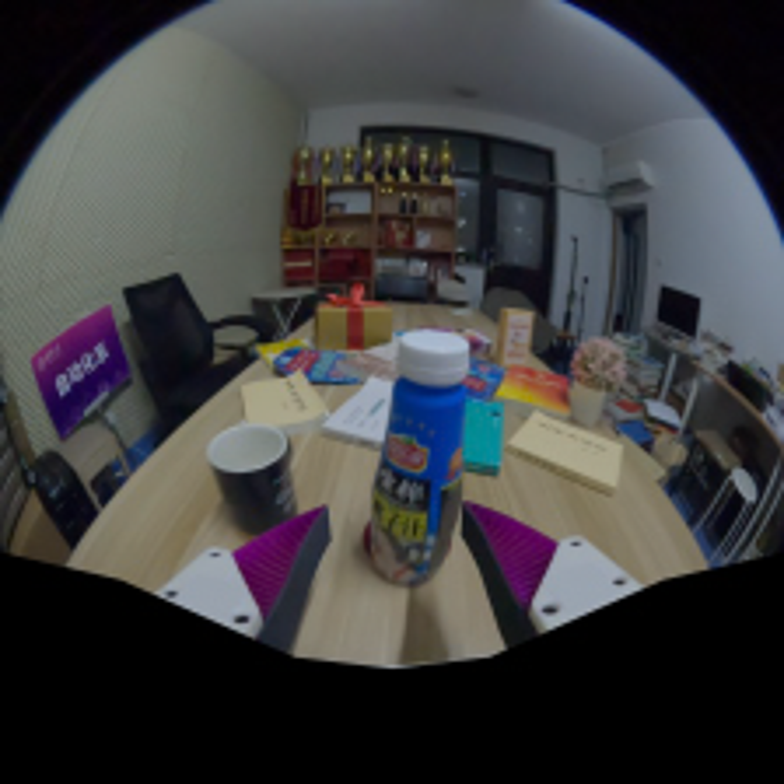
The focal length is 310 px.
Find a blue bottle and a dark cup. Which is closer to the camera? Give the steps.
Blue bottle: pixel (418, 488), depth ≈ 18.3 cm
Dark cup: pixel (264, 491), depth ≈ 24.2 cm
Depths: 18.3 < 24.2
Closer to the camera: blue bottle
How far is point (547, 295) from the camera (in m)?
3.32
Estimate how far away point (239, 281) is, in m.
2.27
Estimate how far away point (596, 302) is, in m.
3.27
